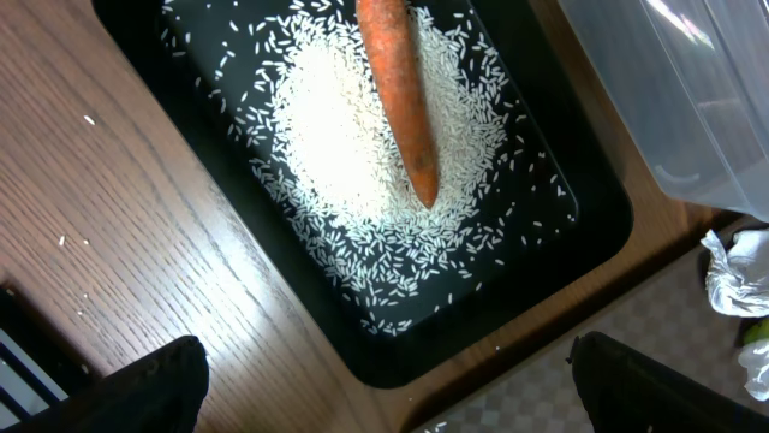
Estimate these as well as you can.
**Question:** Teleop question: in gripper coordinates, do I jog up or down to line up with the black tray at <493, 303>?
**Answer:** down

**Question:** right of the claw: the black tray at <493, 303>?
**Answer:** yes

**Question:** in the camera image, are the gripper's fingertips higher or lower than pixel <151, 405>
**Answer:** higher

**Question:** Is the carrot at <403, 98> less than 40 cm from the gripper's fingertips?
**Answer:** yes

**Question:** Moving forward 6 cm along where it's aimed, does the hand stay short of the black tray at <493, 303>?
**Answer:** yes

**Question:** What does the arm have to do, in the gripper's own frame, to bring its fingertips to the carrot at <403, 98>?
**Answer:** 0.9 cm right / 3.6 cm up / 15.5 cm forward

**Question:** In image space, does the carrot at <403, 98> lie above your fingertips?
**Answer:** yes

